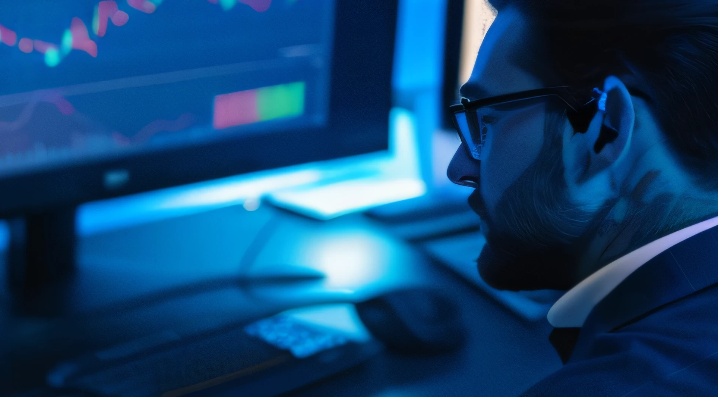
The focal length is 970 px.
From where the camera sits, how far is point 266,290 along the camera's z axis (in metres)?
1.31

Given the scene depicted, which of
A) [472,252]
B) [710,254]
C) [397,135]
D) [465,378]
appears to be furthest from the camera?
[397,135]

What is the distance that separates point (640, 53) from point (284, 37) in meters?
0.63

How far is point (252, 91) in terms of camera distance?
133 centimetres

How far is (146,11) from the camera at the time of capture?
121 cm

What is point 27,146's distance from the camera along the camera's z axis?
118cm

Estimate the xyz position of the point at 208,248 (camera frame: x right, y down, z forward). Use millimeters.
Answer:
(-223, 74, 1450)

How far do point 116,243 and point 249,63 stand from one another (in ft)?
1.17

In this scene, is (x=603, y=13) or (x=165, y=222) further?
(x=165, y=222)

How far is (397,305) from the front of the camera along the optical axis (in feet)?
3.89

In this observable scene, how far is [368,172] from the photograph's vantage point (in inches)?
68.5

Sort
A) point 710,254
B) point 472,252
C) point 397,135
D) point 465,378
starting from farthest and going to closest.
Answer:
point 397,135
point 472,252
point 465,378
point 710,254

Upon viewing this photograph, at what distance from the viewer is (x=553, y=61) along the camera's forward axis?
0.86 meters

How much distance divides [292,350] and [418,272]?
32 cm

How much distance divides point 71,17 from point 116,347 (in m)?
0.39

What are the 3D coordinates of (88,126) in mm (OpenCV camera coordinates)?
(-340, -90, 1221)

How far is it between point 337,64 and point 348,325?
1.33 feet

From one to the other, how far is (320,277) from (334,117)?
24cm

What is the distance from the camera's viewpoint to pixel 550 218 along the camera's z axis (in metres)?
0.91

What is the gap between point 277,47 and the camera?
133cm

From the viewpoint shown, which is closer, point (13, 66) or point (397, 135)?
point (13, 66)

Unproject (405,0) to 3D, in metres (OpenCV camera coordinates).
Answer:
(0.09, -0.38, 1.86)

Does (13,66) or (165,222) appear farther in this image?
(165,222)
